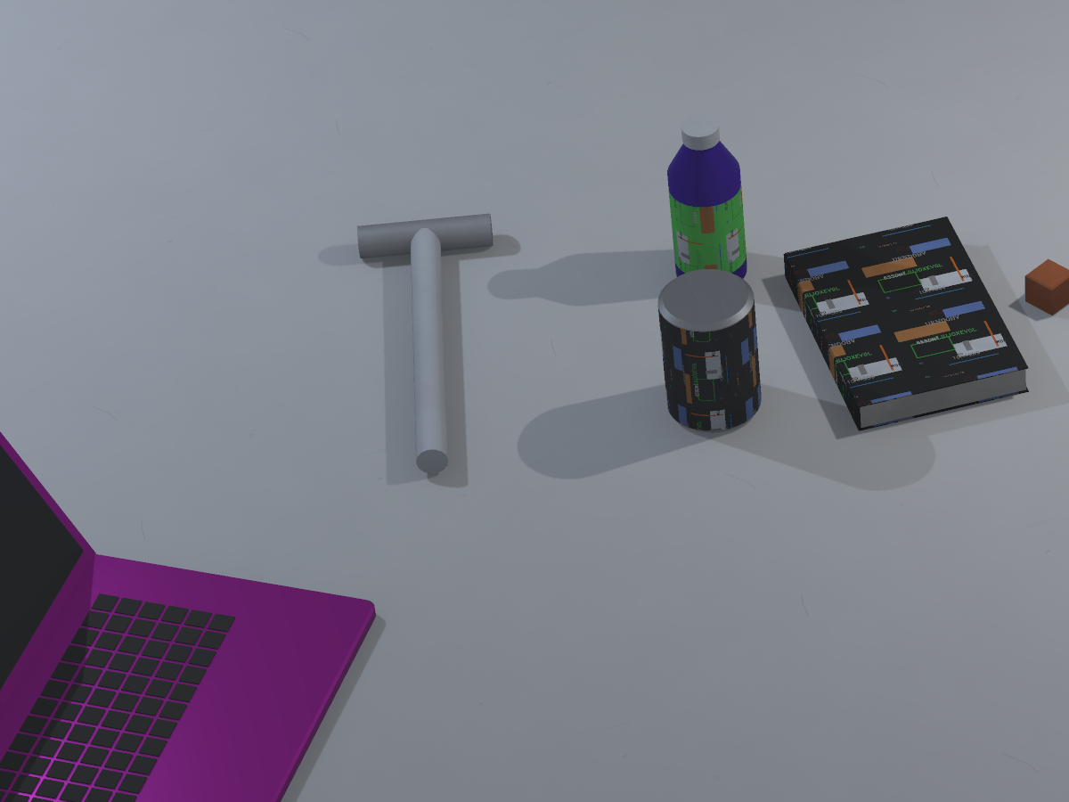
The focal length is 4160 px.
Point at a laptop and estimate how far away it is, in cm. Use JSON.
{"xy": [152, 667], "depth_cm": 306.9}
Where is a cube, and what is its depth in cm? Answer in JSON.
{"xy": [1048, 287], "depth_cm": 328.7}
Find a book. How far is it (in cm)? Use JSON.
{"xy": [905, 323], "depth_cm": 327.3}
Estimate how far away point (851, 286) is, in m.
3.314
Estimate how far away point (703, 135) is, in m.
3.281
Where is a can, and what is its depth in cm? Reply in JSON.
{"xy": [710, 350], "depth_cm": 317.4}
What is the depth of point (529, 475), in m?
3.214
